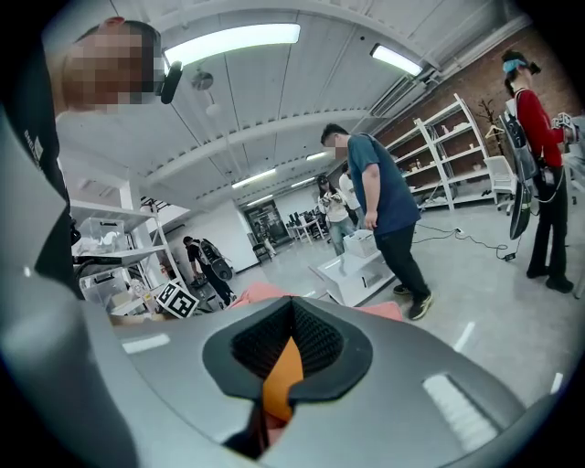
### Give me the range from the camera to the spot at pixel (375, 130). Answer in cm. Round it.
Depth: 337 cm.

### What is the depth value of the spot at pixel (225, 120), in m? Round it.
Maybe 1.67 m.

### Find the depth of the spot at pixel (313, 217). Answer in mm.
That's 4708 mm.

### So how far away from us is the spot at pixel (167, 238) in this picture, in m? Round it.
Estimated at 4.01 m.

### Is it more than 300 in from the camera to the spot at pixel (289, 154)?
no

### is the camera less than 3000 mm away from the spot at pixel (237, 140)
yes

